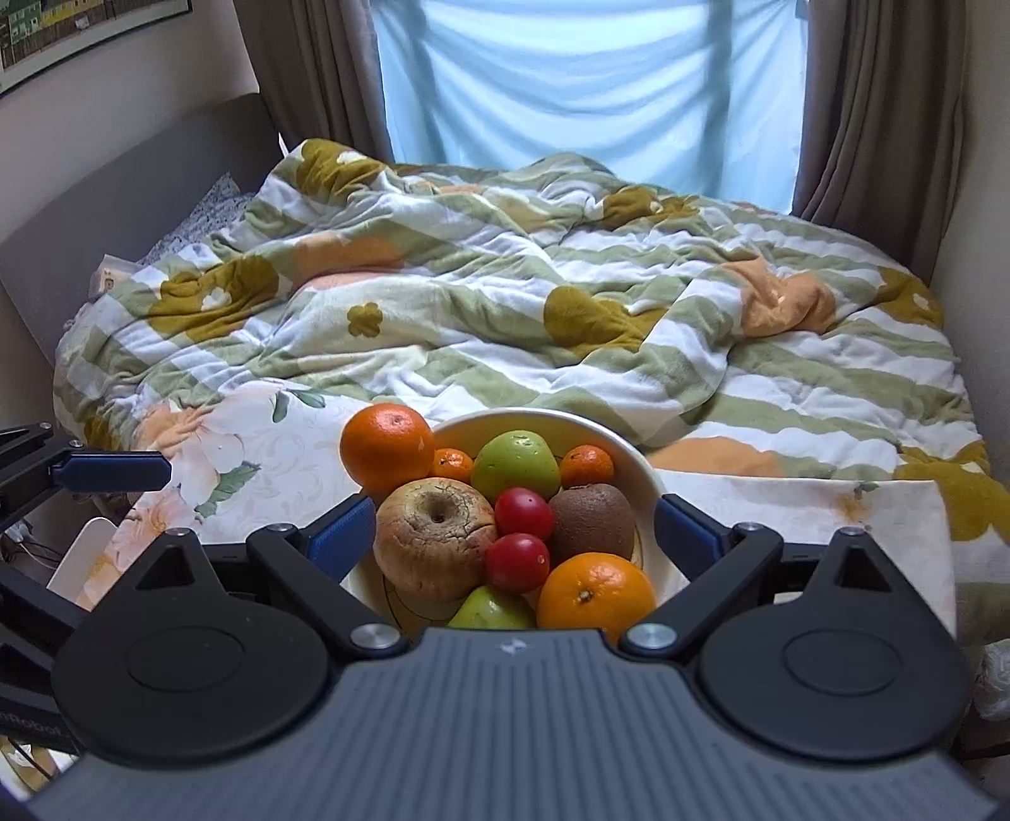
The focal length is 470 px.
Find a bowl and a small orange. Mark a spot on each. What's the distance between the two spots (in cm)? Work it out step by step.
Bowl: pixel (638, 458), depth: about 27.7 cm
Small orange: pixel (586, 466), depth: about 27.6 cm
Offset in the image plane: about 3.2 cm
Depth offset = 27.7 - 27.6 = 0.1 cm
Total distance = sqrt(offset in the image plane^2 + depth offset^2) = sqrt(3.2^2 + 0.1^2) = 3.2 cm
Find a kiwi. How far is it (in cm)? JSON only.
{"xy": [590, 521], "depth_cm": 24.2}
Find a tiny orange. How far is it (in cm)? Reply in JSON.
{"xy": [452, 466], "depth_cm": 28.6}
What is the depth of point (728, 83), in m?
0.975
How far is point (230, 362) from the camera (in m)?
0.746
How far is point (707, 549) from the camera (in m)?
0.100
